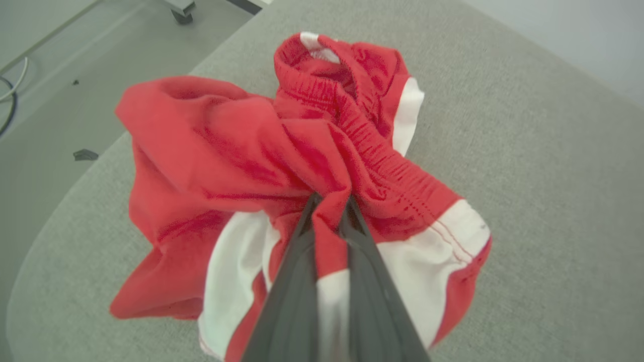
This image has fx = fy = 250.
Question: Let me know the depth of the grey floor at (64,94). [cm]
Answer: The range from the camera to the grey floor at (64,94) is 56.2 centimeters.

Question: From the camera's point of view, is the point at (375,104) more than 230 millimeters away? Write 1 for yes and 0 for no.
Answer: 0

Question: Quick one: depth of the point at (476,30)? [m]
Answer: The distance from the camera to the point at (476,30) is 0.248 meters.

